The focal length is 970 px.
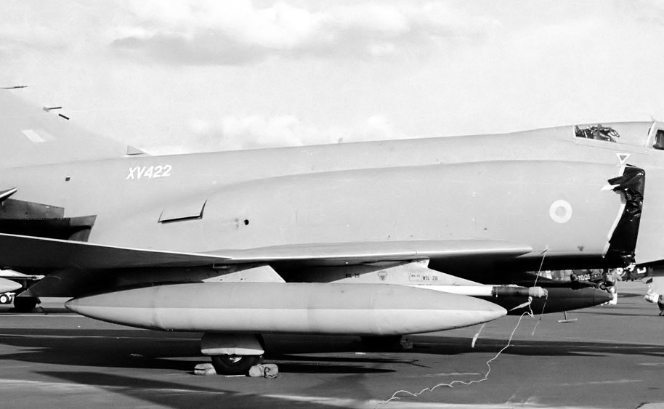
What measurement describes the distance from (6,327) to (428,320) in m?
14.2

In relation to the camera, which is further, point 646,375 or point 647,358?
point 647,358

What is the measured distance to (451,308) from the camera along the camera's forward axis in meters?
10.2

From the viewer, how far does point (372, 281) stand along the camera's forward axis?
1172cm

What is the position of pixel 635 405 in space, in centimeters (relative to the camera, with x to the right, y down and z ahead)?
(261, 174, 814)

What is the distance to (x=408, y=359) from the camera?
42.4 ft

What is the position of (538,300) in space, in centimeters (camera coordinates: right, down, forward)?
(276, 128, 1277)

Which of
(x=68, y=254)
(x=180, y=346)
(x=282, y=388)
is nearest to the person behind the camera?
(x=282, y=388)

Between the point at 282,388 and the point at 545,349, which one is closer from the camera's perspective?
the point at 282,388

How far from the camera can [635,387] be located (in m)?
9.37

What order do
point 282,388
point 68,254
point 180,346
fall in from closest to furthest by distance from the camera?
point 282,388 < point 68,254 < point 180,346

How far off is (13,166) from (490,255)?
816 cm

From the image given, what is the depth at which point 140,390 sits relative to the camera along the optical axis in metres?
10.3

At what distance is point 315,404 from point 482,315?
210cm

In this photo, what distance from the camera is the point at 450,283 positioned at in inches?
460

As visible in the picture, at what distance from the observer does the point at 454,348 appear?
14714 mm

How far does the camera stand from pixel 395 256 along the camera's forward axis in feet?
36.5

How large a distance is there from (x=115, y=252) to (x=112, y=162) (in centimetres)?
309

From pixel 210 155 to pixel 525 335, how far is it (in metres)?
7.11

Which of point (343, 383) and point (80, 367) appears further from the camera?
point (80, 367)

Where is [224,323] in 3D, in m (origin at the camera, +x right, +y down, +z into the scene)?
(-1.22, 1.37, 11.22)

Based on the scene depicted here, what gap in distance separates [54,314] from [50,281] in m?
16.1

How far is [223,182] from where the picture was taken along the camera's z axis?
13725 millimetres
